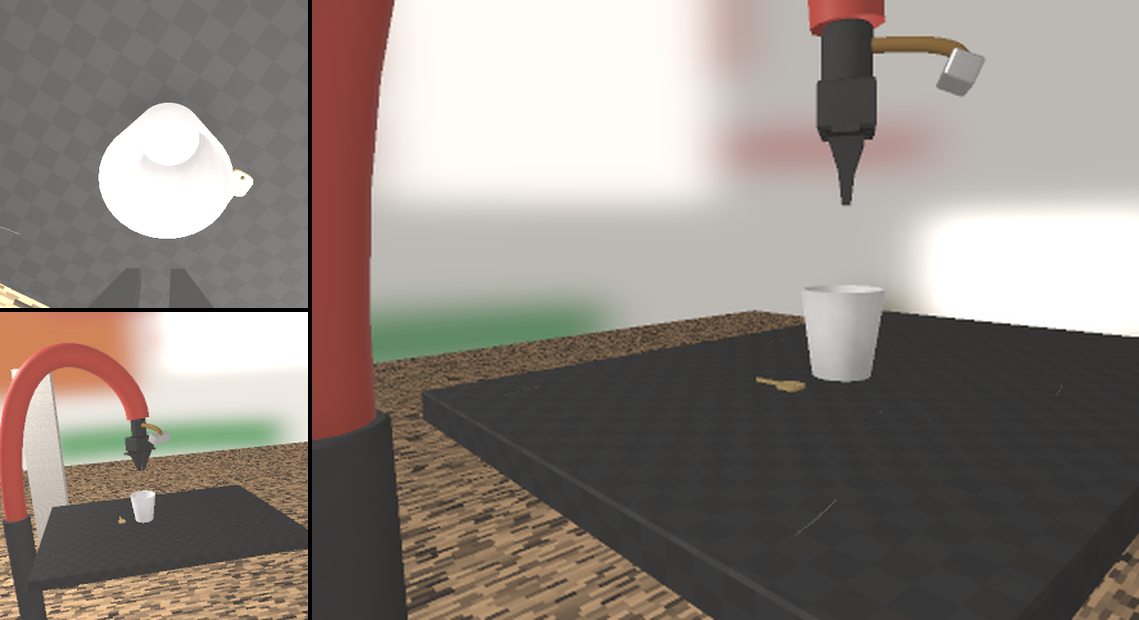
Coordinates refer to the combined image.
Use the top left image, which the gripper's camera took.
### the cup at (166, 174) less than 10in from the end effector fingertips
Yes

